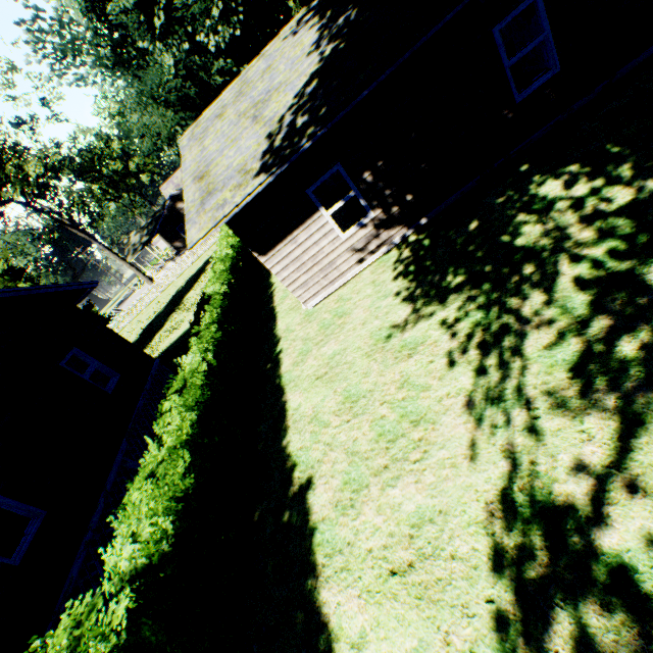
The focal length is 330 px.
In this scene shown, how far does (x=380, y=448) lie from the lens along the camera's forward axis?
199 inches

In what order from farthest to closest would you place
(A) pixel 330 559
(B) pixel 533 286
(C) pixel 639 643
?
(B) pixel 533 286, (A) pixel 330 559, (C) pixel 639 643

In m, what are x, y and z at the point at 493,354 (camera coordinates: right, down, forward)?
(2.50, 0.42, 4.89)

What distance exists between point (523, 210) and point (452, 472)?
544 centimetres

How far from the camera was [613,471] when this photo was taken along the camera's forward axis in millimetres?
3189

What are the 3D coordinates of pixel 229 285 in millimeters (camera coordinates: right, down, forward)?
(-3665, -1554, 12281)

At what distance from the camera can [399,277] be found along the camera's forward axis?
792 centimetres

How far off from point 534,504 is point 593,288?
3.09 metres

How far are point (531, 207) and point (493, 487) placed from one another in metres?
5.51

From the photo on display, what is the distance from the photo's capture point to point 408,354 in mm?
6000

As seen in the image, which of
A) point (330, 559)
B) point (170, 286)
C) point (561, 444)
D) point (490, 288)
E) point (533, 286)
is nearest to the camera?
point (561, 444)

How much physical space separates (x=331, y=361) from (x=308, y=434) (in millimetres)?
1748

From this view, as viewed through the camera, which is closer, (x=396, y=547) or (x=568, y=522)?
(x=568, y=522)

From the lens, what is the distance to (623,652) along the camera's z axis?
2.48 meters

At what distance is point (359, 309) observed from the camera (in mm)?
8086

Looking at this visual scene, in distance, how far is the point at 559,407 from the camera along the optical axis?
3857 millimetres

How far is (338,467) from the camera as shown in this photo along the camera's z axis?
5.32m

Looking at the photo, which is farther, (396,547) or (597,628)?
(396,547)

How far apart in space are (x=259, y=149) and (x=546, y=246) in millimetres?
6140

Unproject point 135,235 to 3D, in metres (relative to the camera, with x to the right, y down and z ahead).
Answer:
(-26.55, -12.67, 45.31)

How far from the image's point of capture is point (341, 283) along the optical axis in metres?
9.36

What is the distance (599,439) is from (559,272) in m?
2.73
